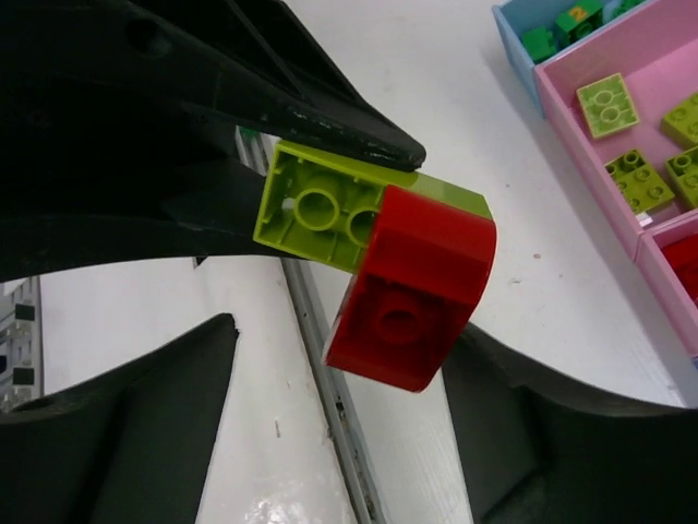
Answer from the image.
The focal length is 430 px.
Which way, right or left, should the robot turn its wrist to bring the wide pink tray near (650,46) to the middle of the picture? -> Right.
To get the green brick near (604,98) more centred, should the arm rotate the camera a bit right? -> Yes.
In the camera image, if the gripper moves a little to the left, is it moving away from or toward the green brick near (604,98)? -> Away from.
